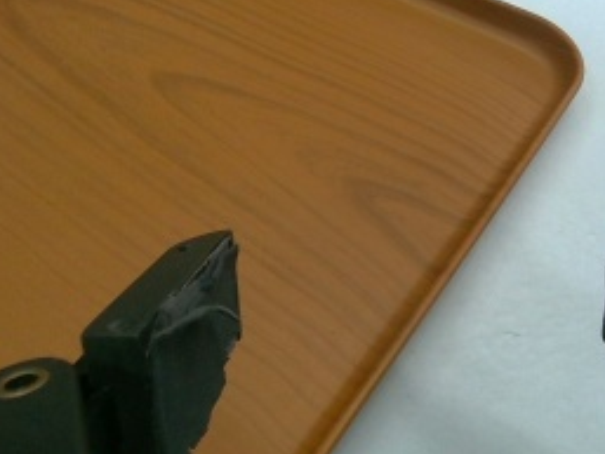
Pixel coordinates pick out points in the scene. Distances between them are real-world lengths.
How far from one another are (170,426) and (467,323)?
0.359ft

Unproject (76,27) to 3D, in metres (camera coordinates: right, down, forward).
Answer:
(-0.102, -0.092, 0.252)

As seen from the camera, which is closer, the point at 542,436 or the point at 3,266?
the point at 542,436

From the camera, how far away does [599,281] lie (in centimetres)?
16.0

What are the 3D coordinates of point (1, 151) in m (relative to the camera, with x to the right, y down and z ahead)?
(-0.113, -0.029, 0.213)

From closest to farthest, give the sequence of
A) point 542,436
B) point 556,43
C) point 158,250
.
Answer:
point 542,436, point 158,250, point 556,43

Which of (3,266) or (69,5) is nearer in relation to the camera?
(3,266)

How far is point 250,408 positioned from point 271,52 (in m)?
0.154

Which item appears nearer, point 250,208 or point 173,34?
point 250,208

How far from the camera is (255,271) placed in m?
0.173

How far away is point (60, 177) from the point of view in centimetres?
20.3

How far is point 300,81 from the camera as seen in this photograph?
0.221 m

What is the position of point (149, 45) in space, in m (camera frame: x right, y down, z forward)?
(-0.067, -0.081, 0.241)

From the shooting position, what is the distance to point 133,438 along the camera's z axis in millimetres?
72

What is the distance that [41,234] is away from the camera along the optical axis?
7.48 inches

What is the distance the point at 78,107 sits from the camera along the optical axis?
223 millimetres

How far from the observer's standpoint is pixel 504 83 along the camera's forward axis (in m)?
0.210

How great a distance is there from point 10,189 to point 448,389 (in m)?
0.169

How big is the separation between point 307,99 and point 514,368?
132mm

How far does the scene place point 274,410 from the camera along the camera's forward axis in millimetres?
148

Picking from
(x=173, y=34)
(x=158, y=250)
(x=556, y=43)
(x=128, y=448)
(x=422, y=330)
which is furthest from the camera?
(x=173, y=34)

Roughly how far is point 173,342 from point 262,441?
0.080 m

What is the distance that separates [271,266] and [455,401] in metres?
0.072
